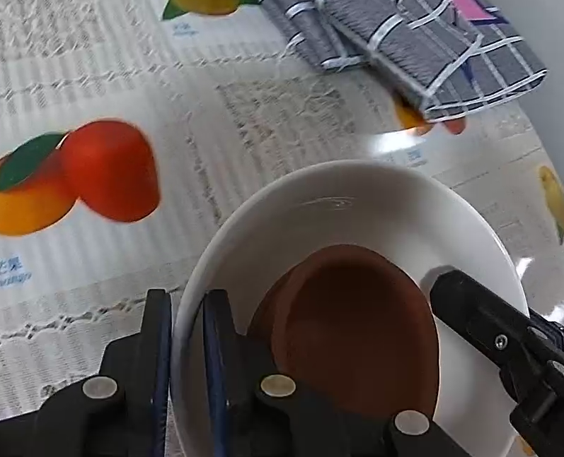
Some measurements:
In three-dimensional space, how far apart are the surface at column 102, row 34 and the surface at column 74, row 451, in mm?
around 222 mm
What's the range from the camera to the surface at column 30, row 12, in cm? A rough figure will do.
around 20 cm
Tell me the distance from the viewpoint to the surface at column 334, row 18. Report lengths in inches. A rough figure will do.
around 9 in
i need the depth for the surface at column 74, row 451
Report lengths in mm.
around 58 mm
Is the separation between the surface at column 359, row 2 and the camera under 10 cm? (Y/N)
N
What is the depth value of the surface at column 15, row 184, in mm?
around 163 mm
